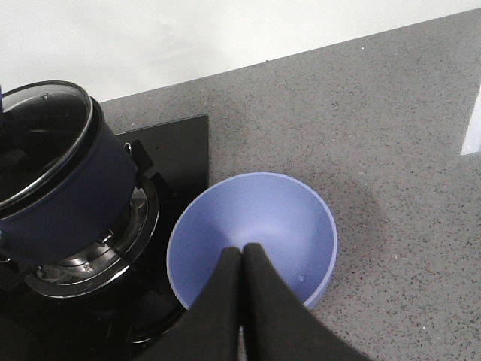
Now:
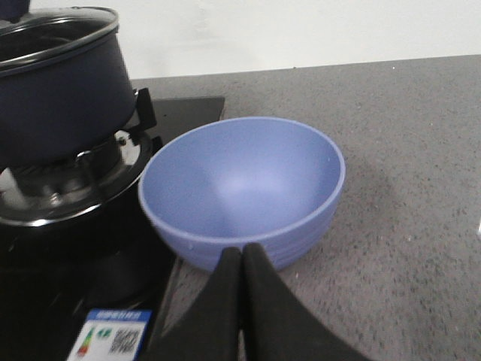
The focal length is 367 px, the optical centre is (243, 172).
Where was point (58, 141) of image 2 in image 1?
[84, 236]
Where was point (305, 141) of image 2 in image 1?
[297, 191]
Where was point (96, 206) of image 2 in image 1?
[125, 269]
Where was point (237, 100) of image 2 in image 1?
[220, 114]
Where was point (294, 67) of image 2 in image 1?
[267, 60]
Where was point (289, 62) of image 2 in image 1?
[261, 55]
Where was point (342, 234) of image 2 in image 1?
[340, 261]
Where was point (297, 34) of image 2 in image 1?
[264, 29]
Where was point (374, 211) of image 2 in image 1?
[364, 232]
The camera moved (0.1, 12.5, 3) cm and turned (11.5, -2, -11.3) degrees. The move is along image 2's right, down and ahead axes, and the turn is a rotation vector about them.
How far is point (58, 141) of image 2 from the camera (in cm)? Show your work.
Match in image 1: (84, 236)
Lens distortion: small
Corrected for the turn = (84, 236) rotated by (-11.5, 2, 11.3) degrees = (75, 280)
Disparity in y = 280 - 141 = 139 px
Pixels from centre = 280 - 172 = 108 px
Depth = (focal length * move down - pixels from centre * move ahead) / disparity = (367 * 12.5 - 108 * 3) / 139 = (4587.5 - 324) / 139 = 4263.5 / 139 = 30.7 cm
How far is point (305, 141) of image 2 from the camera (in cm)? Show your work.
Match in image 1: (297, 191)
Lens distortion: small
Corrected for the turn = (297, 191) rotated by (-11.5, 2, 11.3) degrees = (300, 279)
Disparity in y = 279 - 141 = 138 px
Pixels from centre = 279 - 172 = 107 px
Depth = (focal length * move down - pixels from centre * move ahead) / disparity = (367 * 12.5 - 107 * 3) / 138 = (4587.5 - 321) / 138 = 4266.5 / 138 = 30.9 cm
